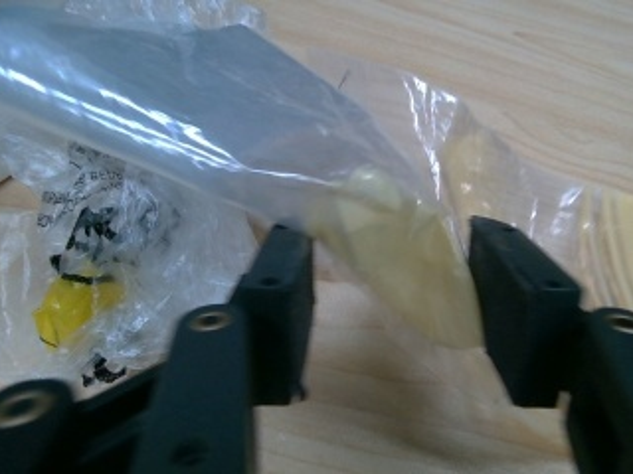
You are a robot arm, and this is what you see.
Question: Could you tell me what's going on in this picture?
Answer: A black robotic gripper is positioned around a clear plastic bag with something pale yellow inside, above a light wooden surface where more clear plastic packaging lies.

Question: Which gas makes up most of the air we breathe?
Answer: Nitrogen

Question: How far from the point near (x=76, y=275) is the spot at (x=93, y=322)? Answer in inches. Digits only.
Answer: 0.5

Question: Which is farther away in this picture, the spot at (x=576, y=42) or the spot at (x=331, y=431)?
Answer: spot at (x=576, y=42)

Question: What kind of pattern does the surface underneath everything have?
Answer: Light wood grain

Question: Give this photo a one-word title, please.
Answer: Grasping

